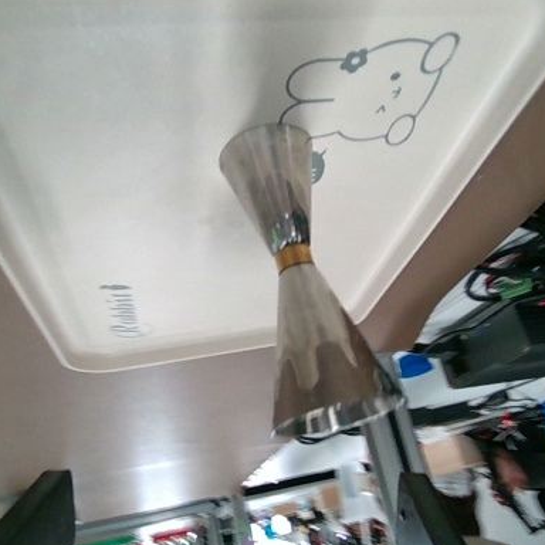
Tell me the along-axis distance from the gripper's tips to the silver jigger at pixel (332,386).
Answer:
Looks like 0.006 m.
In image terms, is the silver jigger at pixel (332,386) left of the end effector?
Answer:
Nope.
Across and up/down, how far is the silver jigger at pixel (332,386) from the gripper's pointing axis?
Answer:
Move 0.029 m to the right and 0.035 m up.
